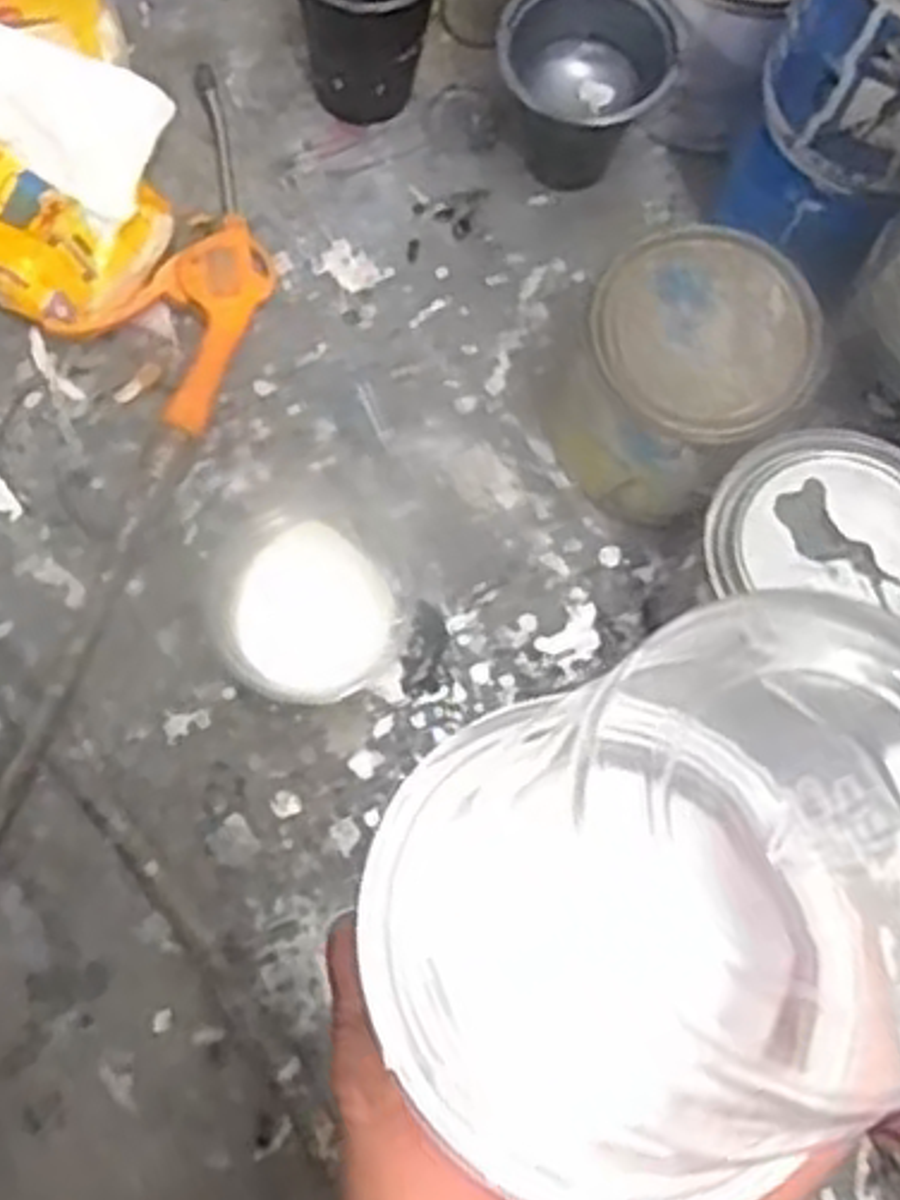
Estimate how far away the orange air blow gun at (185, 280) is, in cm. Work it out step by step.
Opposite edges: (209, 67), (60, 334)
Real span ≈ 17.2 cm
Span in pixels = √((209 − 60)² + (334 − 67)²) = 306 px
Focal length ≈ 1370 px
Distance = focal length × real span ÷ span in pixels = 1370 × 17.2 ÷ 306 = 77.0 cm
